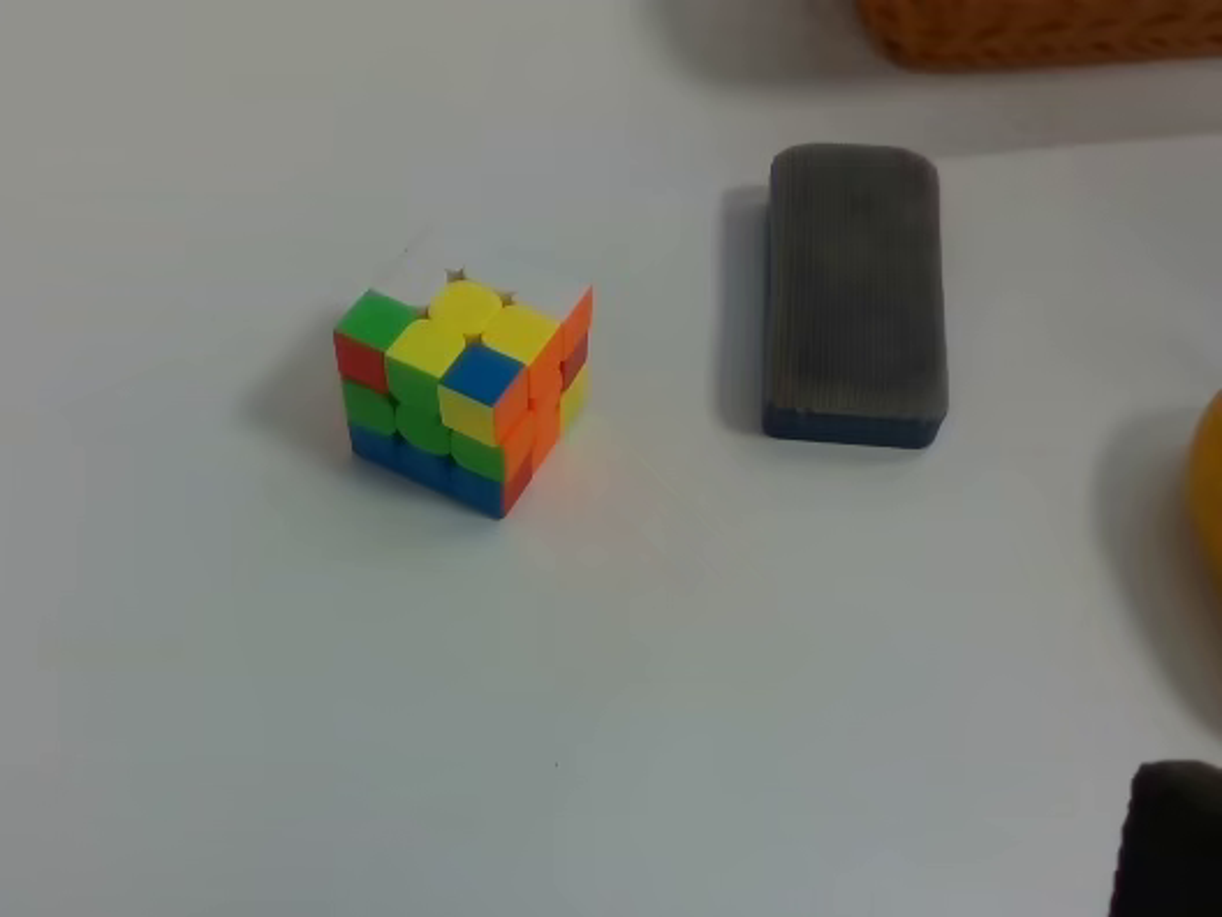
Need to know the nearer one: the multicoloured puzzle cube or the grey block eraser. multicoloured puzzle cube
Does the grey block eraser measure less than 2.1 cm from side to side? nope
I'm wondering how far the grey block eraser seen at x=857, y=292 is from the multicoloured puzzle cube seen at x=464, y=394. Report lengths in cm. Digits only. 12.8
